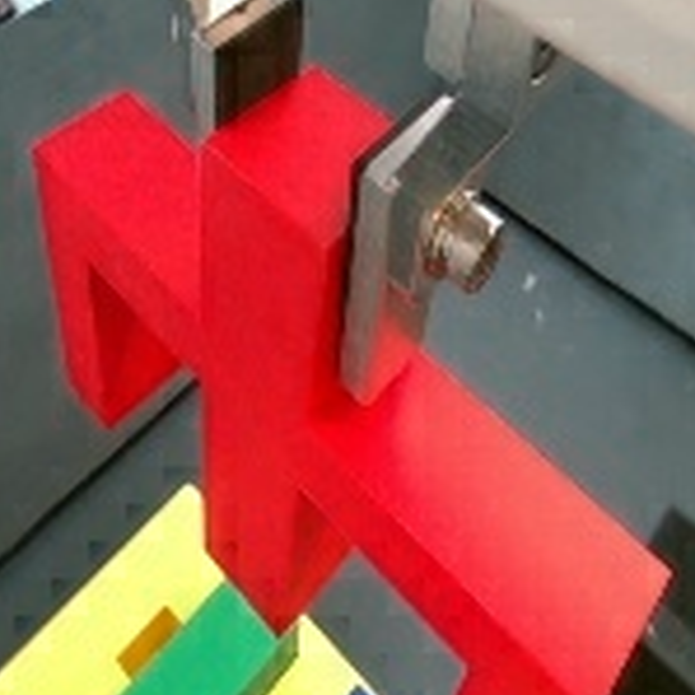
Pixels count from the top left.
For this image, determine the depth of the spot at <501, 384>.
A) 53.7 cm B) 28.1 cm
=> A)
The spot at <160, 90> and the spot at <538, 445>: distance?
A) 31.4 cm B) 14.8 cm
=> A)
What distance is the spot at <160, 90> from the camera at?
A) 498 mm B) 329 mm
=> A)
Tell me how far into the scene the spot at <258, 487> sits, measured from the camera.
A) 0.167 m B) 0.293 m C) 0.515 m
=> A)
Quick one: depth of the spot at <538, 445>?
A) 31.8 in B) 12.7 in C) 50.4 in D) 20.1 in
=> D)
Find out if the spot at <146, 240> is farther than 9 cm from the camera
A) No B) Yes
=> B)
